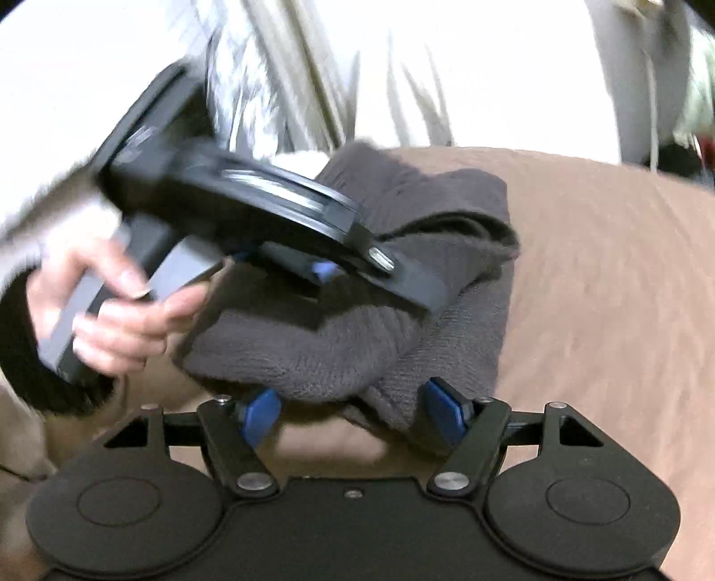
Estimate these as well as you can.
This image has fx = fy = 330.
> Could you estimate how far pixel x=126, y=158 is from the camera? (in cm) Roughly is fine. Return JSON.
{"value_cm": 12}
> Could you estimate how far pixel x=602, y=477 is from the camera? (in cm) Roughly is fine. Return JSON.
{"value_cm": 5}
> Could you estimate how far pixel x=559, y=128 is from the camera? (in cm) Roughly is fine. Return JSON.
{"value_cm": 66}
> Could you estimate how far pixel x=537, y=101 is from the camera? (in cm) Roughly is fine. Return JSON.
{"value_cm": 66}
> Could you estimate how far pixel x=455, y=105 is from the camera? (in cm) Roughly is fine. Return JSON.
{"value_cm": 79}
